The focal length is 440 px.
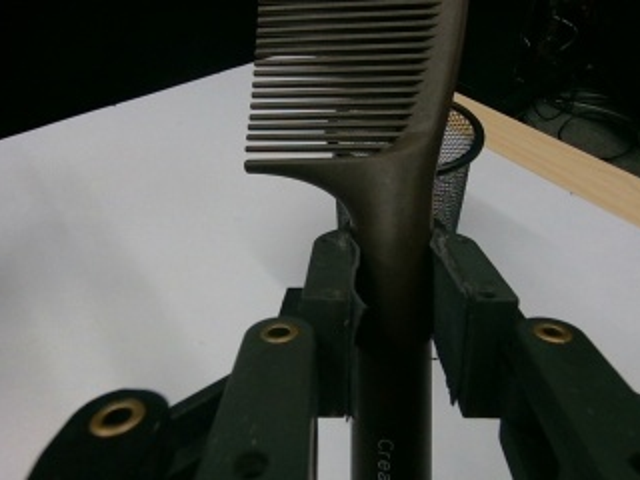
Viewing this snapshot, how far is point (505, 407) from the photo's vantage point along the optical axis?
0.067 m

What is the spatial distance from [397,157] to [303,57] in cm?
2.7

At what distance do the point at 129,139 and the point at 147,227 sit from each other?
141 mm

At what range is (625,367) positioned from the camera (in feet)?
0.764

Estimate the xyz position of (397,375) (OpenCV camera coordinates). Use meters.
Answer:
(0.014, 0.025, 0.079)

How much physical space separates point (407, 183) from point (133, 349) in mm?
243

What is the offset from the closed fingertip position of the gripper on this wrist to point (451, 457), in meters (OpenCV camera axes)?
(0.047, 0.101, 0.098)

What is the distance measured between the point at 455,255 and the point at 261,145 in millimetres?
41

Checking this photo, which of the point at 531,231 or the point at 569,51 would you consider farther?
the point at 569,51

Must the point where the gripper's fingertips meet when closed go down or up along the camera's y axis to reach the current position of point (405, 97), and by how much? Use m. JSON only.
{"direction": "up", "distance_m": 0.033}

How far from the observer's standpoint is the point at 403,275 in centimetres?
8.0

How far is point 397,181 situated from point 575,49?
1997 millimetres

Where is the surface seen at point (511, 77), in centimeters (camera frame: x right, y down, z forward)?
(68.4, -58.4, 149.8)

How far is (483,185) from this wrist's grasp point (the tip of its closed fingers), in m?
0.280

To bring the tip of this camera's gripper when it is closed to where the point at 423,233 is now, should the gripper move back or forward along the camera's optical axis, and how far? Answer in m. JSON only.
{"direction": "back", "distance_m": 0.031}

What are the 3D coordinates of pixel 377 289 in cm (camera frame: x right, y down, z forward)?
(1.1, 0.9, 8.1)

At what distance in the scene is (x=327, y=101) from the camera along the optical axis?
0.082 metres

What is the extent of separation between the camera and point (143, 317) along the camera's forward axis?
0.941ft

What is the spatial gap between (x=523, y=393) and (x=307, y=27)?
0.075 meters

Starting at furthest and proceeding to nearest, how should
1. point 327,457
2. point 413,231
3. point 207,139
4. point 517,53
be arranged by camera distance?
point 517,53, point 207,139, point 327,457, point 413,231

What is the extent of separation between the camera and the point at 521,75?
5.156 ft

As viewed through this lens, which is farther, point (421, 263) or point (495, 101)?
point (495, 101)

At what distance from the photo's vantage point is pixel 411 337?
8.0 cm

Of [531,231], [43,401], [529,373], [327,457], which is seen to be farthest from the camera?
[531,231]

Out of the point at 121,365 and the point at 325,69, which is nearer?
the point at 325,69

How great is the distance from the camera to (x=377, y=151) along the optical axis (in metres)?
0.080

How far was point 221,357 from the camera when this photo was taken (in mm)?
261
